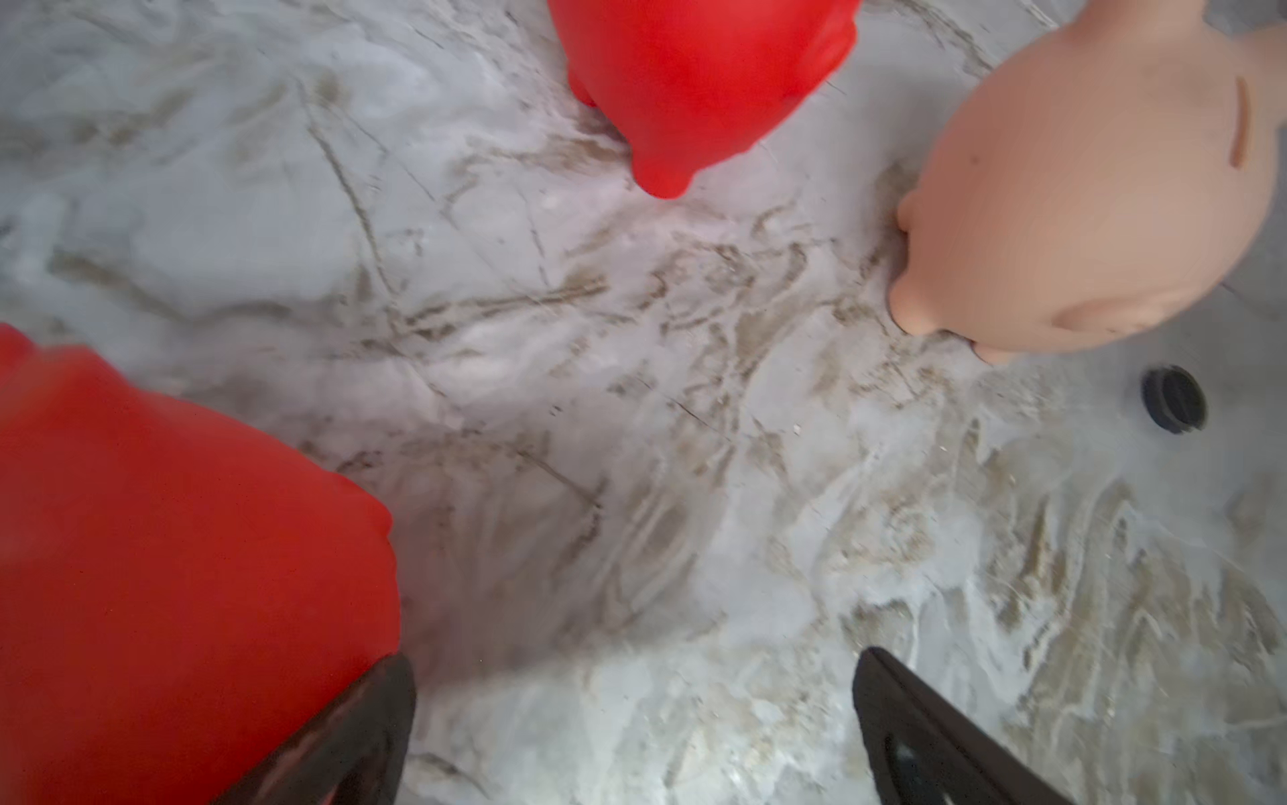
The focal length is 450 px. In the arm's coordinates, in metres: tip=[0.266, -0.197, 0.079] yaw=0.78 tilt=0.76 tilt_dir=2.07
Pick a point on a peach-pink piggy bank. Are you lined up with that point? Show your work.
Peach-pink piggy bank: pixel (1088, 202)
Going straight down, the gripper lands at: (586, 621)
Error right in the image ≈ 0.148 m
Error up in the image ≈ 0.124 m
Image right, in the arm's axes = (cos(yaw), sin(yaw)) = (cos(0.78), sin(0.78)) = (0.711, 0.703)
Image up, in the arm's axes = (-sin(yaw), cos(yaw)) = (-0.703, 0.711)
Move = error right · image right + error up · image up = 0.148 · (0.711, 0.703) + 0.124 · (-0.703, 0.711) = (0.018, 0.192) m
Goal = tip + move = (0.266, -0.197) + (0.018, 0.192) = (0.284, -0.005) m
Distance to move = √(0.018² + 0.192²) = 0.193 m
Lined up (within 0.02 m)? 0.193 ≥ 0.02, so no
